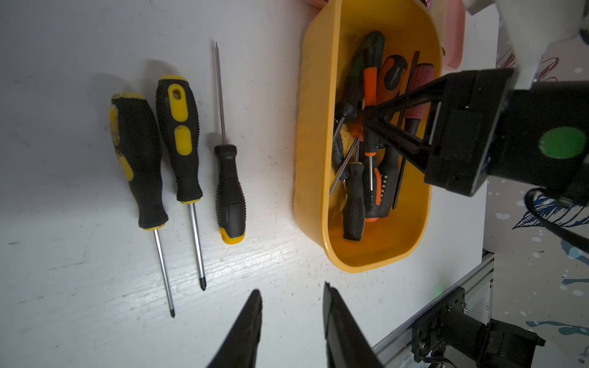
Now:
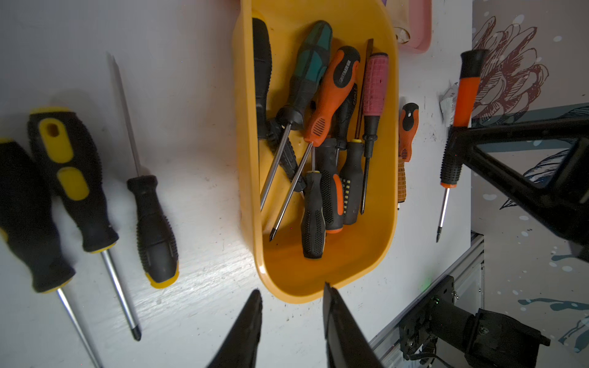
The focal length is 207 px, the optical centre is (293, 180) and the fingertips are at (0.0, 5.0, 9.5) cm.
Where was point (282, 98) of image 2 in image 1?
[338, 94]
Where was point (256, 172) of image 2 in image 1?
[327, 151]
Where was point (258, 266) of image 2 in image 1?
[320, 235]
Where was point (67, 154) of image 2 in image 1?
[184, 115]
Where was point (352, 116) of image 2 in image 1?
[393, 118]
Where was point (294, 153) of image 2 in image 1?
[342, 144]
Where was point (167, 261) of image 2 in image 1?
[239, 221]
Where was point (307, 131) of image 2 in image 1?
[355, 126]
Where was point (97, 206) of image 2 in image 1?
[194, 163]
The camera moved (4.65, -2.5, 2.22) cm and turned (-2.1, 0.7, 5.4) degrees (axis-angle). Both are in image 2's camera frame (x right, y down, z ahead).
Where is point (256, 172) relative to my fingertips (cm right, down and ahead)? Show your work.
In image 1: (327, 151)
Lens distortion: small
Corrected for the turn = (327, 151) rotated by (2.1, -0.7, -5.4) degrees = (321, 140)
Shift in x = 321 − 256 = 65 px
Pixels from centre = 321 − 293 = 28 px
Depth = (focal length × move right − pixels from centre × move ahead) / shift = (207 × 4.65 − 28 × 2.22) / 65 = (962.55 − 62.16) / 65 = 900.39 / 65 = 13.9 cm
Right of the camera = (x − centre x) × depth / focal length = (256 − 293) × 13.9 / 207 = -2.5 cm
Down from the camera = (y − centre y) × depth / focal length = (172 − 180) × 13.9 / 207 = -0.5 cm
From the fingertips = (right, down, depth) − fingertips = (-2.5, -0.5, 13.9) − (0.0, 5.0, 9.5) = (-2.5, -5.5, 4.4) cm
Between the fingers? no
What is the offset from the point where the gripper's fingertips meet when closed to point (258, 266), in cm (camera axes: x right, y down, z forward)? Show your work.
In image 1: (320, 235)
Lens distortion: small
Corrected for the turn = (320, 235) rotated by (2.1, -0.7, -5.4) degrees = (322, 224)
Shift in x = 322 − 258 = 64 px
Pixels from centre = 322 − 293 = 29 px
Depth = (focal length × move right − pixels from centre × move ahead) / shift = (207 × 4.65 − 29 × 2.22) / 64 = (962.55 − 64.38) / 64 = 898.17 / 64 = 14.0 cm
Right of the camera ≈ -2.4 cm
Down from the camera ≈ 5.5 cm
From the fingertips = (right, down, depth) − fingertips = (-2.4, 5.5, 14.0) − (0.0, 5.0, 9.5) = (-2.4, 0.5, 4.5) cm
Between the fingers? no
